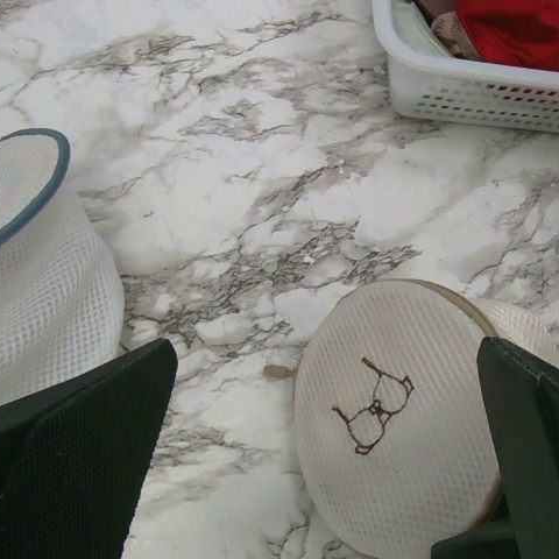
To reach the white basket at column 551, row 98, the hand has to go right.
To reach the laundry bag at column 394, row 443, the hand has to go right.
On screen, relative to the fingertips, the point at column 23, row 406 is lower.
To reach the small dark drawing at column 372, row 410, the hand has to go right.
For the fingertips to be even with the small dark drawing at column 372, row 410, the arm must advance 5.0 centimeters.
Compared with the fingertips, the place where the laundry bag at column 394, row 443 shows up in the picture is lower.
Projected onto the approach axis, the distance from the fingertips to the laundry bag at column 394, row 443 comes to 3.0 centimeters.
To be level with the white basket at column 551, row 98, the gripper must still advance 29.0 centimeters.
